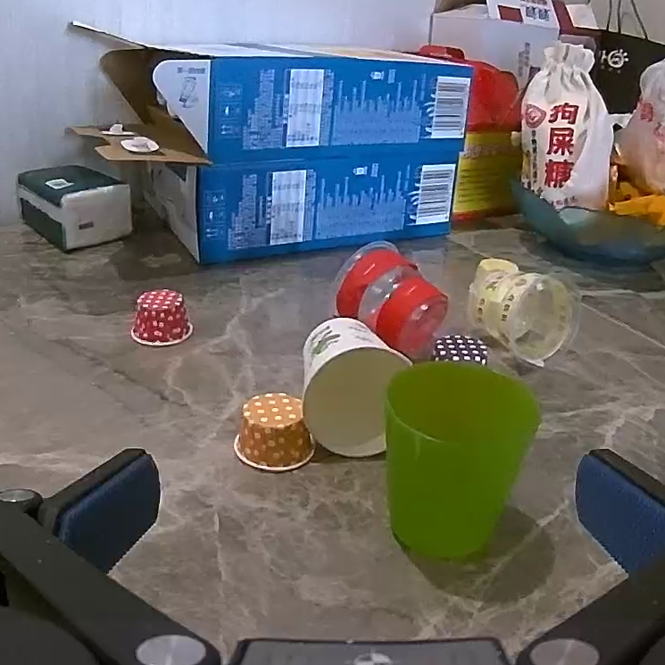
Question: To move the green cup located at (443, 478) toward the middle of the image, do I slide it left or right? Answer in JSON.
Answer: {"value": "left"}

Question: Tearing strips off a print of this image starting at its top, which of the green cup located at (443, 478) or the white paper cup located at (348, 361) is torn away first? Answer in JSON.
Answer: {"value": "the white paper cup"}

